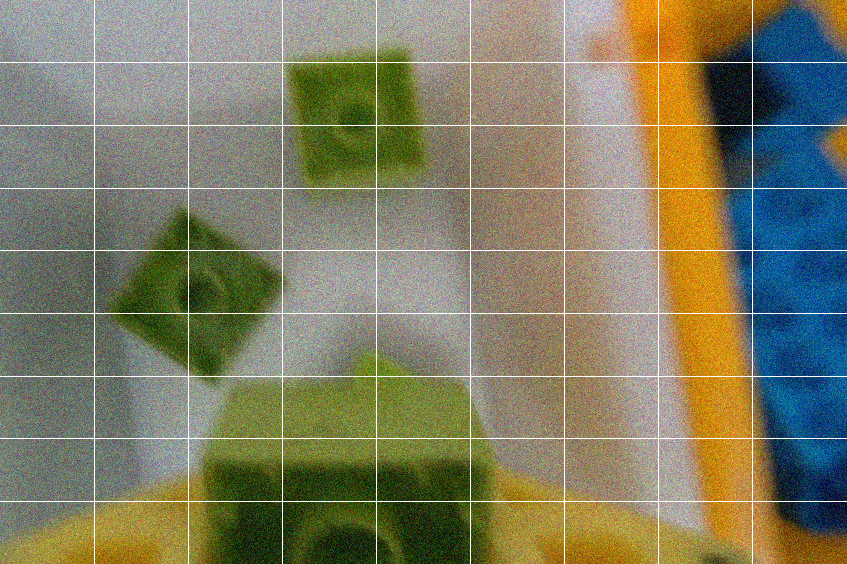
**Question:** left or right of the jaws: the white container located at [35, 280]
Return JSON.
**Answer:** {"result": "left"}

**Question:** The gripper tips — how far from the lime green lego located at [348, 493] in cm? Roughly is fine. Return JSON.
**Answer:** {"result_cm": 2}

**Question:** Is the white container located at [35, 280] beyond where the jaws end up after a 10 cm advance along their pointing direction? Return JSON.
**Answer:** {"result": false}

